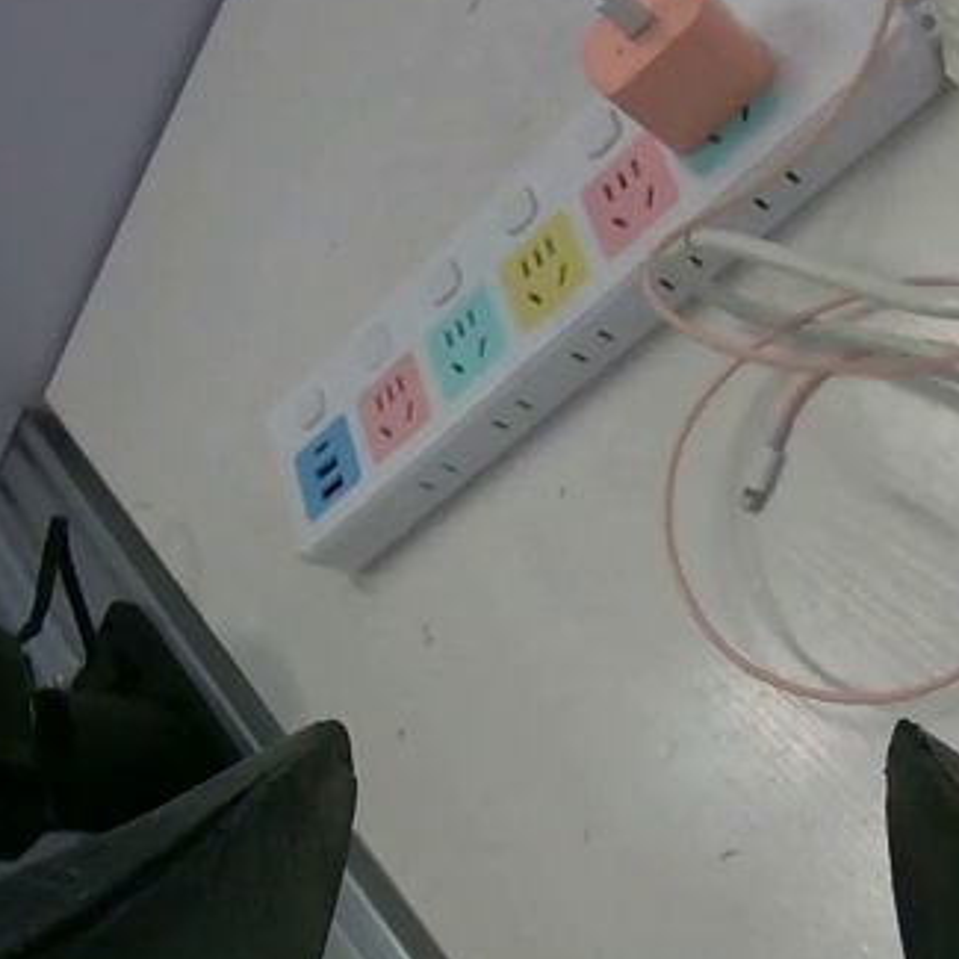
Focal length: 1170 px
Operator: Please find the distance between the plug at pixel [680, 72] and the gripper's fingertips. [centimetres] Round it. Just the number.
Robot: 27
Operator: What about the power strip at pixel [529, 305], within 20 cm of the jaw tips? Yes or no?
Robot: No.
